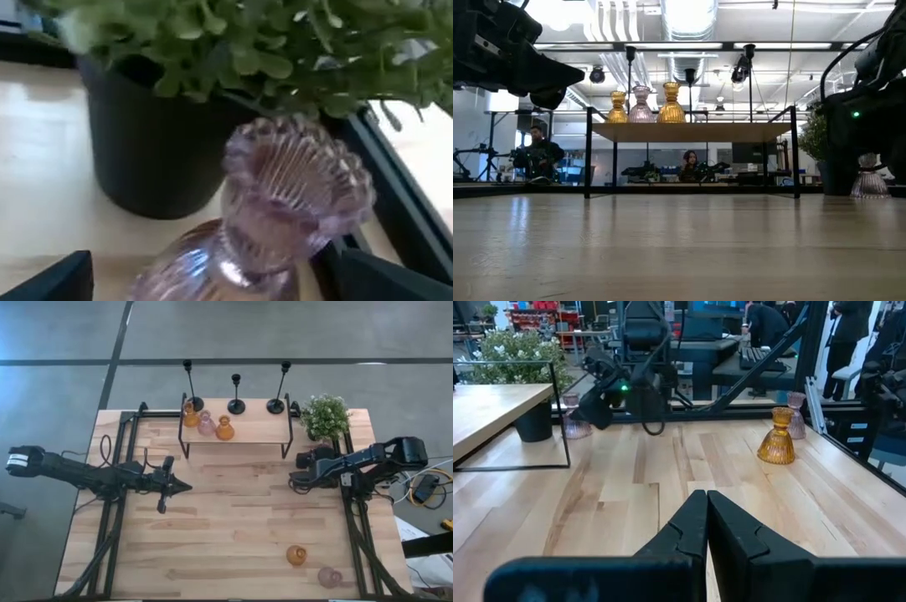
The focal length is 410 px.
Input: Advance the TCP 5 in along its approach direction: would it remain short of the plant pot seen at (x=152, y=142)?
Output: Nope
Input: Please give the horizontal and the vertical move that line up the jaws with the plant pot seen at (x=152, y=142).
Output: 1 in to the left, 1 in up
